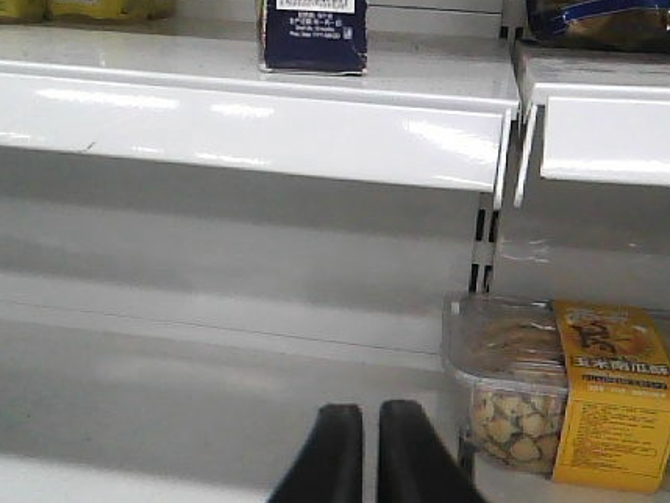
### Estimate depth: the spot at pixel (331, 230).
67.9 cm or so.

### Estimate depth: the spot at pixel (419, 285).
68.0 cm or so.

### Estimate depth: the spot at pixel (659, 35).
47.9 cm or so.

